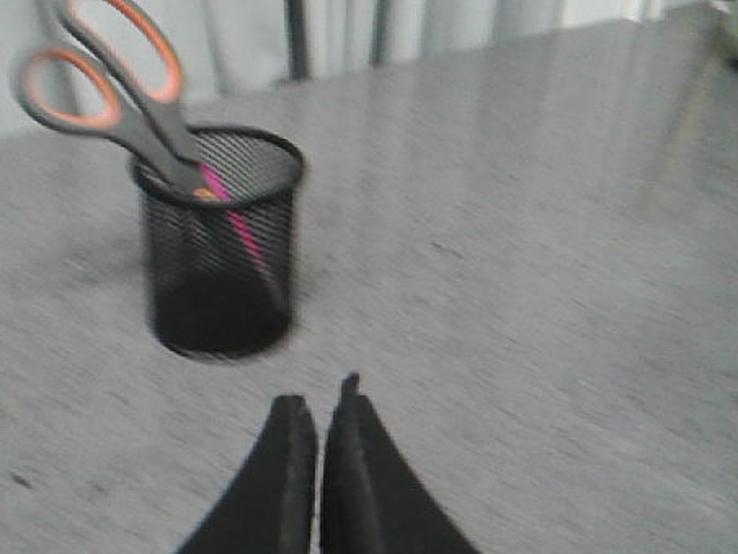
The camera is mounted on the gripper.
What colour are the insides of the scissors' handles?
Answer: They are orange.
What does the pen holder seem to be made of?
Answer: It seems to be made of metal mesh.
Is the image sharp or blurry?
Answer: Somewhat blurry
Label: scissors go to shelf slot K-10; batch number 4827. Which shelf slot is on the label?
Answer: K-10
Is the bin at pixel <224, 249> or pixel <36, 306> the nearer one?
Answer: bin at pixel <224, 249>
